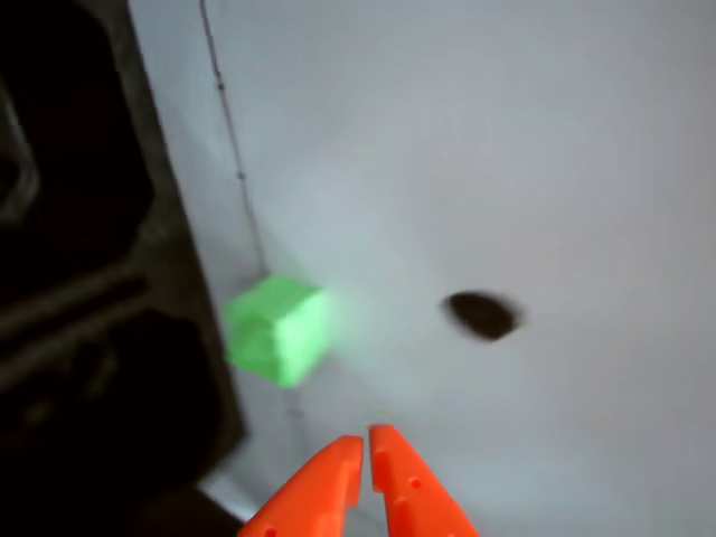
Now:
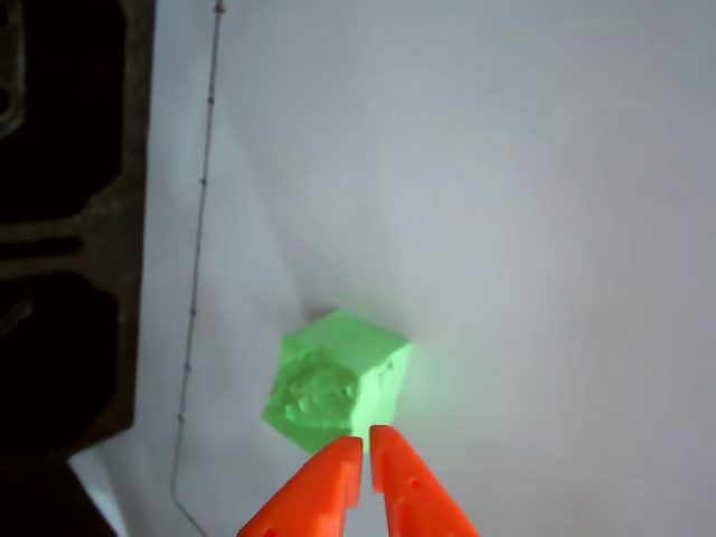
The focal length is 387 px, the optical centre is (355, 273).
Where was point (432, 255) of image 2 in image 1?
[515, 118]
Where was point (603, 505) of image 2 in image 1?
out of view
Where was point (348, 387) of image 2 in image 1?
moved
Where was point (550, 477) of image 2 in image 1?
out of view
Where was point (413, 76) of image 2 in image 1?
out of view
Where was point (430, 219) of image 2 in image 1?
[501, 76]
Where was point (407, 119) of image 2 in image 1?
out of view
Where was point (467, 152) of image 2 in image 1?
out of view
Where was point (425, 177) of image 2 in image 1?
[481, 27]
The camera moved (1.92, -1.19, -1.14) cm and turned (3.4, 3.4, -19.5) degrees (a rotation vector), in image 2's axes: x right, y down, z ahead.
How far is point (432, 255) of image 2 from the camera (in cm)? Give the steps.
In image 1: (515, 118)
Lens distortion: small
Corrected for the turn = (515, 118) rotated by (-3.4, -3.4, 19.5) degrees = (523, 202)
Shift in x = 523 − 432 = 91 px
Pixels from centre = 523 − 355 = 168 px
Depth = (focal length × move right − pixels from centre × move ahead) ÷ shift = (387 × 1.92 − 168 × (-1.14)) ÷ 91 = (743.04 − (-191.52)) ÷ 91 = 934.56 ÷ 91 = 10.3 cm
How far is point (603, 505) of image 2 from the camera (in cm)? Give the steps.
In image 1: out of view, so can't triangulate
Depth by eye ≈ 8.9 cm
